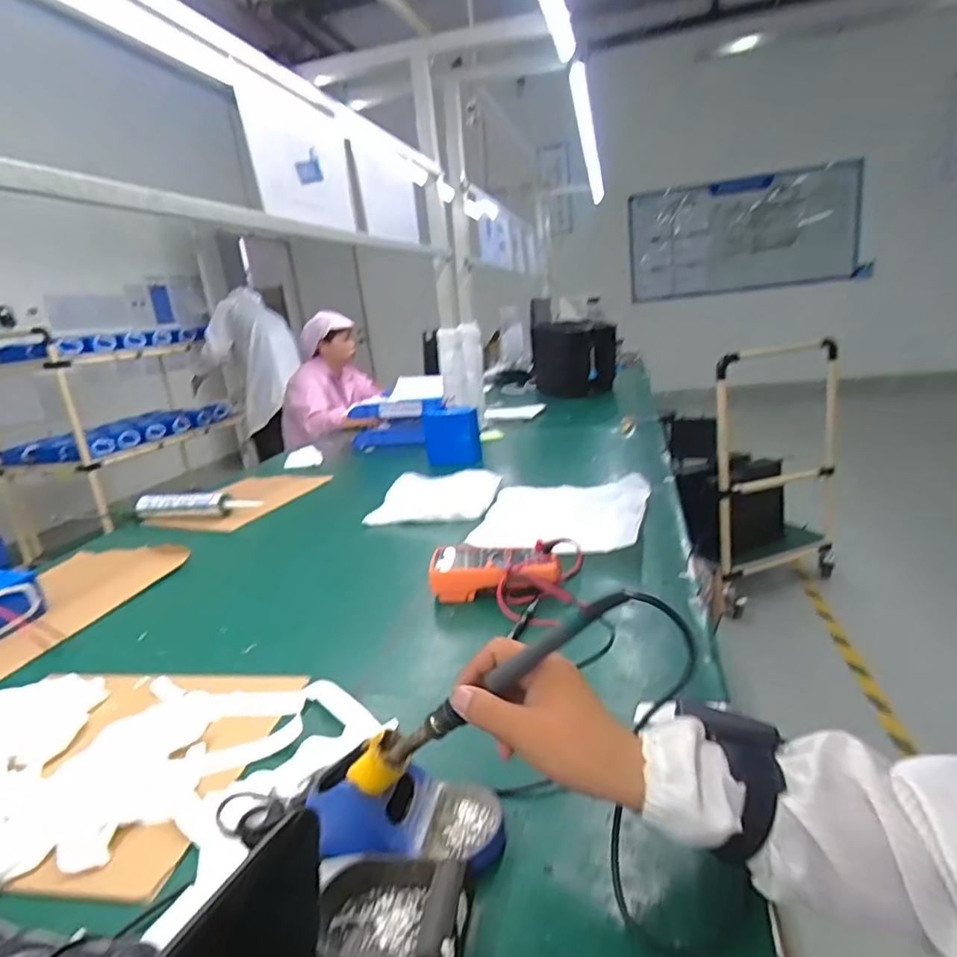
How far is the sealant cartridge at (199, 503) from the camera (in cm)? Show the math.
Edges: (134, 506), (263, 502)
True size ≈ 28.9 cm
Apparent size = √((263 - 134)² + (506 - 502)²) = 129 px
Focal length ≈ 580 px
Depth = focal length × true size / apparent size = 580 × 28.9 / 129 = 129.9 cm
